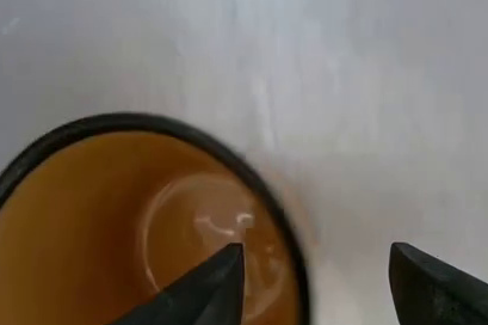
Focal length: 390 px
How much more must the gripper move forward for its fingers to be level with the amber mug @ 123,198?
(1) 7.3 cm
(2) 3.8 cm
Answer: (1)
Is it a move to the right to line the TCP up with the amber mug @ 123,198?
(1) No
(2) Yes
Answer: (1)
